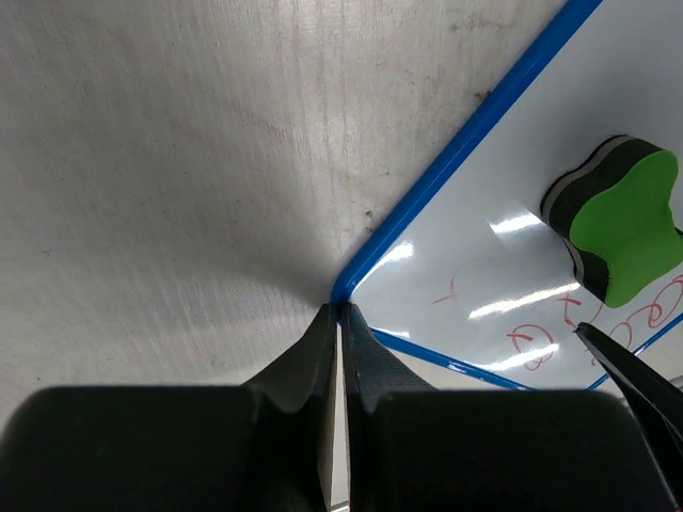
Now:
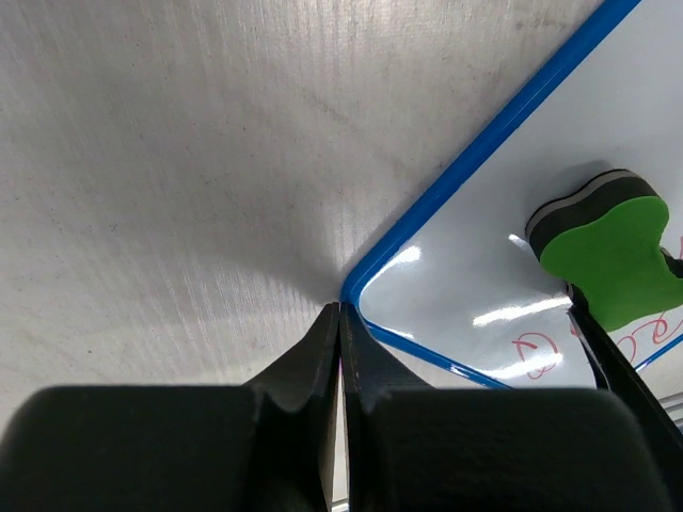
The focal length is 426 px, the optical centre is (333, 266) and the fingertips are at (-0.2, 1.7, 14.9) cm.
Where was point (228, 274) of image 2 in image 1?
[177, 294]
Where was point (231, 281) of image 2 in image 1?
[181, 300]
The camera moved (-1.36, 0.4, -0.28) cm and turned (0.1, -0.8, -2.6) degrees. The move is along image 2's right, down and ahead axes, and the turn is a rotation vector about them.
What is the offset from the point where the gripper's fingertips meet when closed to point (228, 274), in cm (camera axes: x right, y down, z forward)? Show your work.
In image 1: (177, 294)
Lens distortion: small
With the camera's turn undone = (177, 294) rotated by (-0.1, 0.8, 2.6) degrees = (183, 288)
Parallax in x = 183 - 228 = -45 px
Pixels from centre = 183 - 333 = -150 px
Depth = (focal length · move right - pixels from centre · move ahead) / parallax = (426 · (-1.36) - (-150) · (-0.28)) / (-45) = (-579.36 - 42) / (-45) = -621.36 / (-45) = 13.8 cm
Right of the camera = (x - centre x) · depth / focal length = (228 - 333) · 13.8 / 426 = -3.4 cm
Down from the camera = (y - centre y) · depth / focal length = (274 - 266) · 13.8 / 426 = 0.3 cm
From the fingertips = (right, down, depth) - fingertips = (-3.4, 0.3, 13.8) - (-0.2, 1.7, 14.9) = (-3.2, -1.4, -1.1) cm
Between the fingers? no
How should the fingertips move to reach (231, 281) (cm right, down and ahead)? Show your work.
In image 1: (181, 300)
Lens distortion: small
With the camera's turn undone = (181, 300) rotated by (-0.1, 0.8, 2.6) degrees = (186, 294)
Parallax in x = 186 - 231 = -45 px
Pixels from centre = 186 - 333 = -147 px
Depth = (focal length · move right - pixels from centre · move ahead) / parallax = (426 · (-1.36) - (-147) · (-0.28)) / (-45) = (-579.36 - 41.16) / (-45) = -620.52 / (-45) = 13.8 cm
Right of the camera = (x - centre x) · depth / focal length = (231 - 333) · 13.8 / 426 = -3.3 cm
Down from the camera = (y - centre y) · depth / focal length = (281 - 266) · 13.8 / 426 = 0.5 cm
From the fingertips = (right, down, depth) - fingertips = (-3.3, 0.5, 13.8) - (-0.2, 1.7, 14.9) = (-3.1, -1.2, -1.1) cm
Between the fingers? maybe
